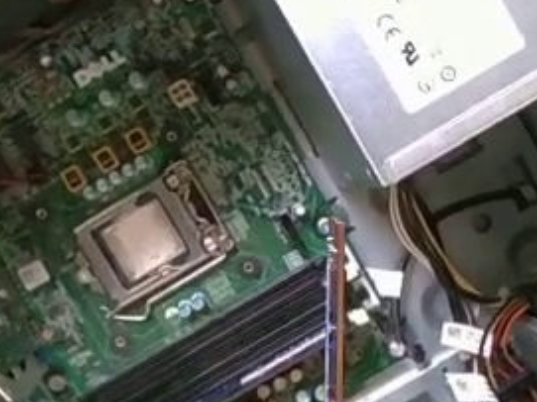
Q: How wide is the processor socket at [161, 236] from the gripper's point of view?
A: Approximately 0.068 m.
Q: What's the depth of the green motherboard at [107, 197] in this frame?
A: Approximately 0.387 m.
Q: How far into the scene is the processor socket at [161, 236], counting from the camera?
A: Approximately 0.386 m.
